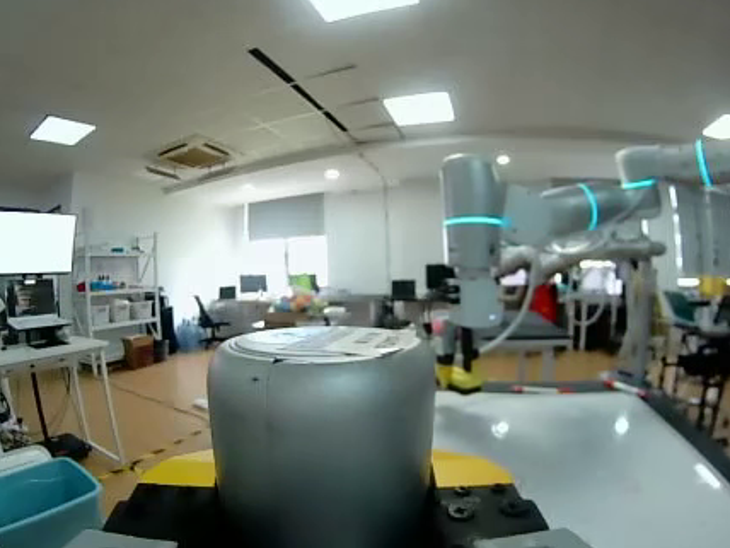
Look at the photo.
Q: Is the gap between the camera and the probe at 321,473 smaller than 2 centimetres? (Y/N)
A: N
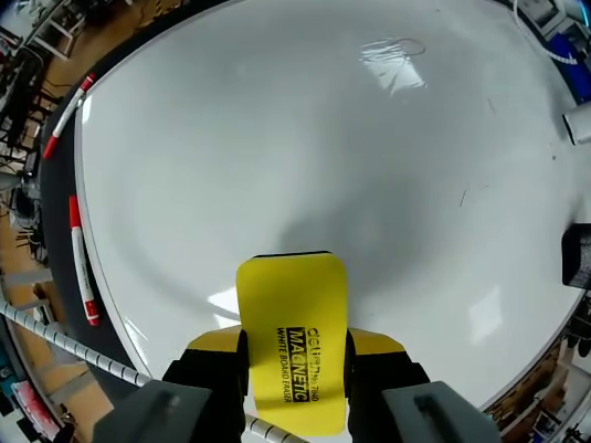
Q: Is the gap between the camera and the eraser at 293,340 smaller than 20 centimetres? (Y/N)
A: Y
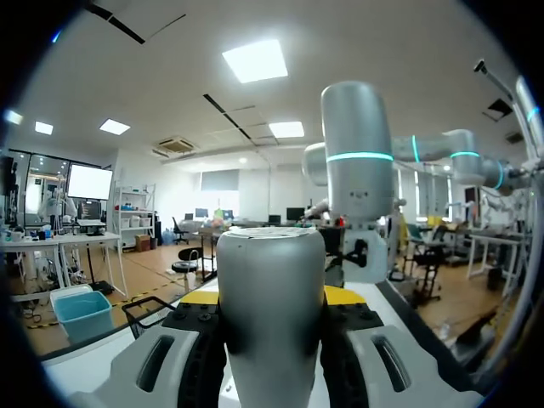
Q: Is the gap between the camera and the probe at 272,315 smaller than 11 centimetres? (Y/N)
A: Y
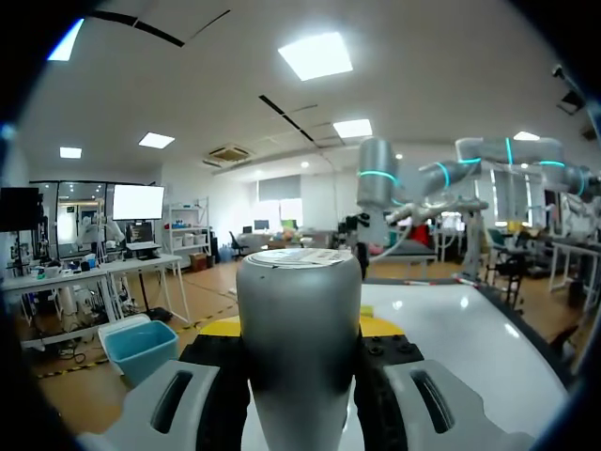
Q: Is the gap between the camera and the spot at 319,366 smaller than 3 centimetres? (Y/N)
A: N
